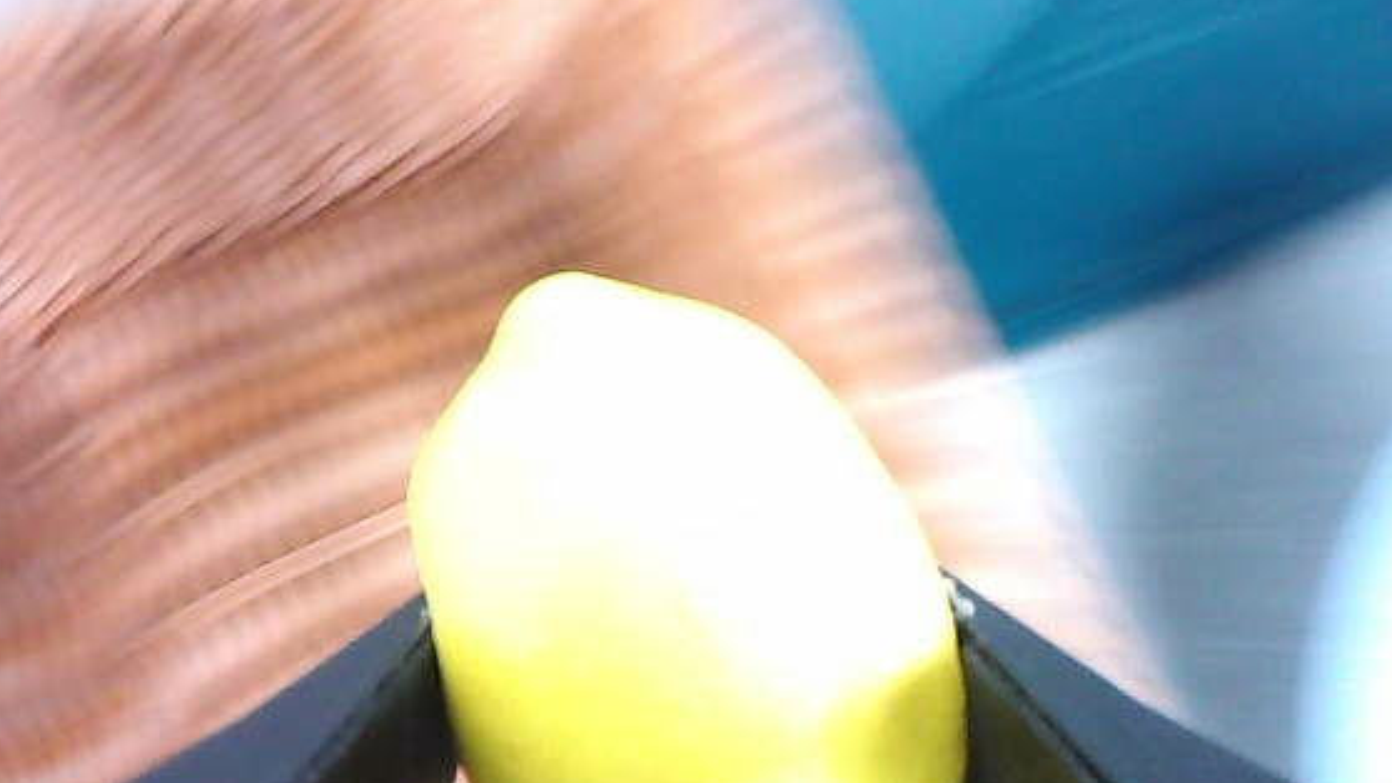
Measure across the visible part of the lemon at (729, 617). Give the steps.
Actual size ≈ 4.7 cm
Edge pixels: (445, 678), (936, 573)
Size in the image = √((936 - 445)² + (678 - 573)²) = 502 px
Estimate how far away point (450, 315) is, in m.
0.266
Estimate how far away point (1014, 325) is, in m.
0.299
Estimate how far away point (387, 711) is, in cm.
10.4
